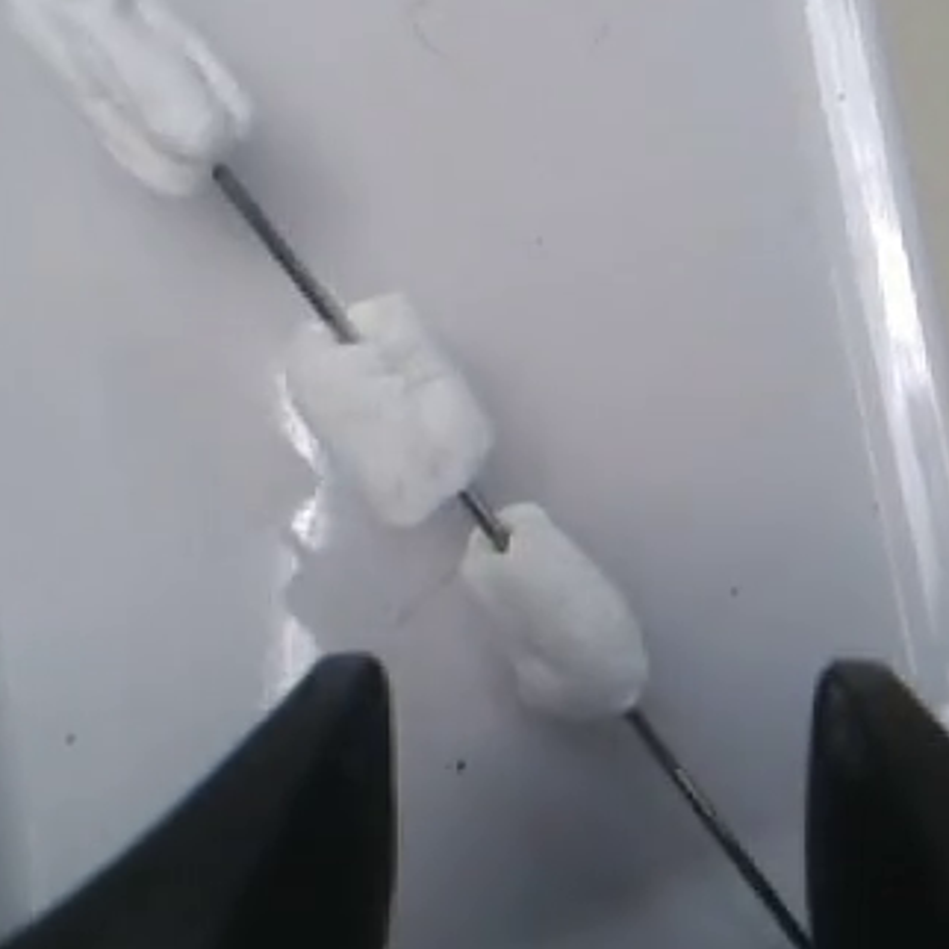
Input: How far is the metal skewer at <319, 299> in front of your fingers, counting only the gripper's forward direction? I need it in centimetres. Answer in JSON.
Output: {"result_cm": 9.9}
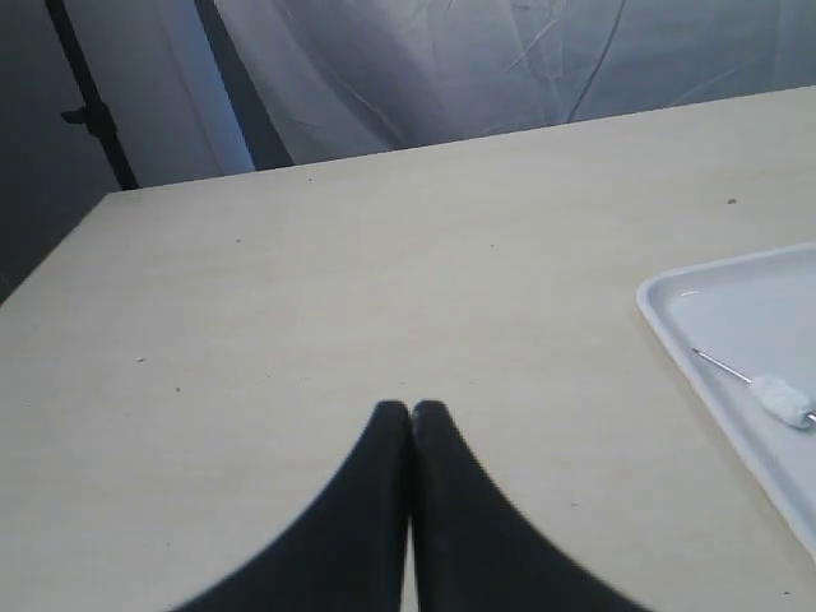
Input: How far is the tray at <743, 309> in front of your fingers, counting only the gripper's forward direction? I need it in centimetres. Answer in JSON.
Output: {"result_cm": 24.1}
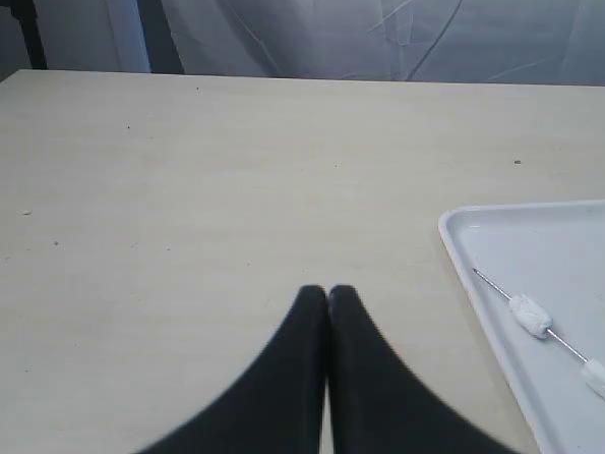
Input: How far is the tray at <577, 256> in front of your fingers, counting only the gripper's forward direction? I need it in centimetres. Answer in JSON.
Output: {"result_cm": 23.9}
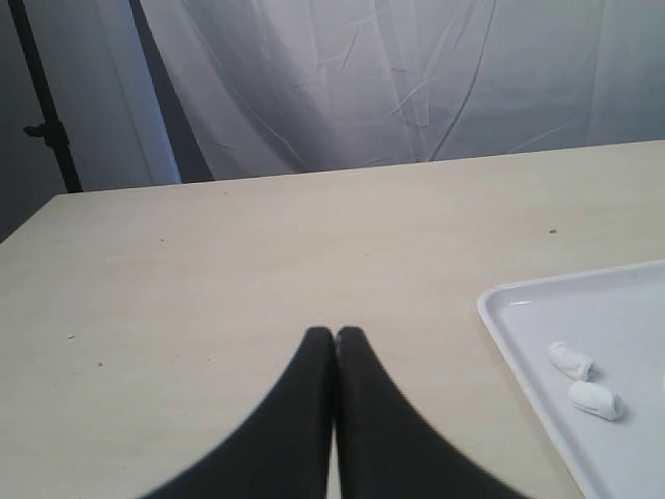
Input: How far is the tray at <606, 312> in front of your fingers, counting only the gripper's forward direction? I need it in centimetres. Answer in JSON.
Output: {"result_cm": 24.1}
